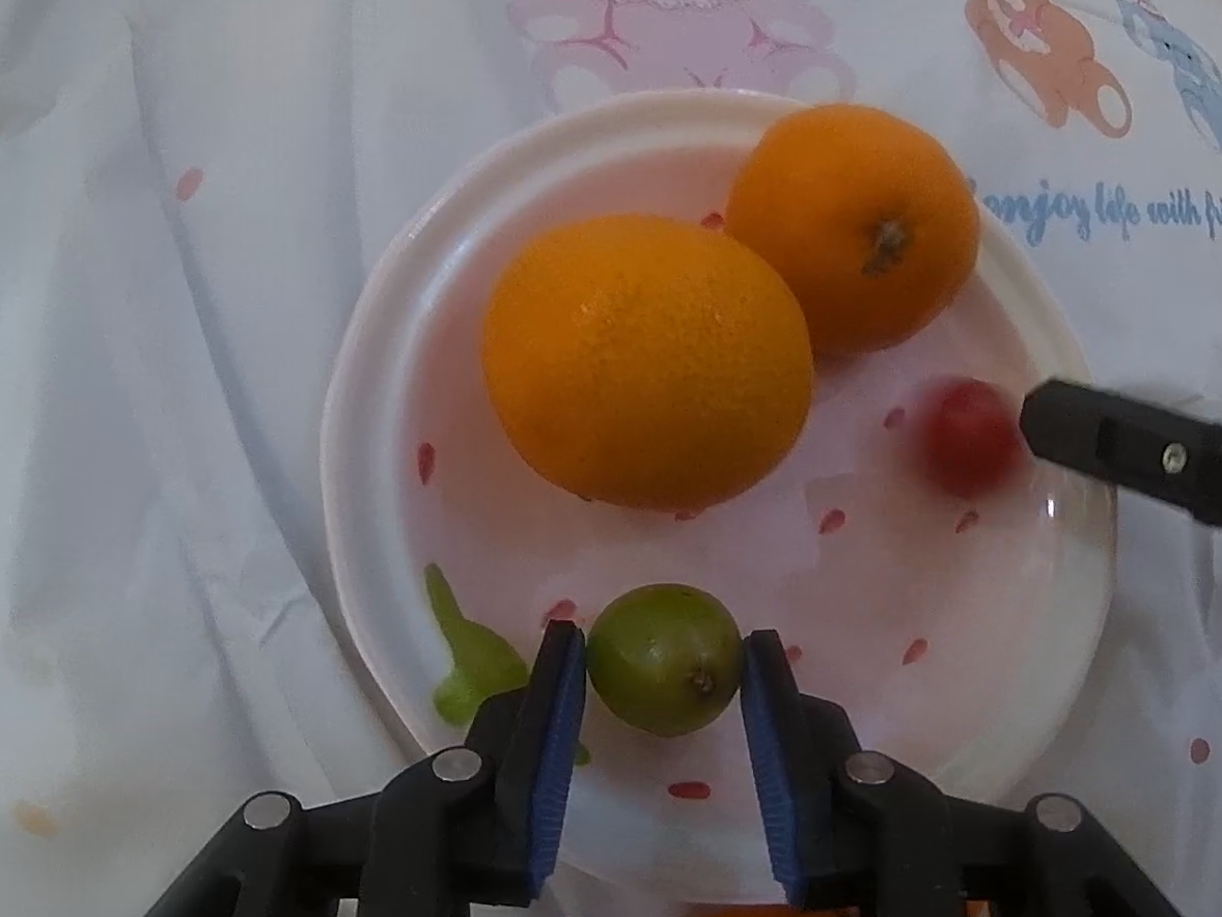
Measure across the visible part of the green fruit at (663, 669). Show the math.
Real span ≈ 2.9 cm
Opposite edges: (663, 584), (663, 735)
Span in pixels = 735 − 584 = 151 px
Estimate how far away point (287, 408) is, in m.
0.13
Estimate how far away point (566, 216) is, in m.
0.14
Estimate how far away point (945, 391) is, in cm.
14.9
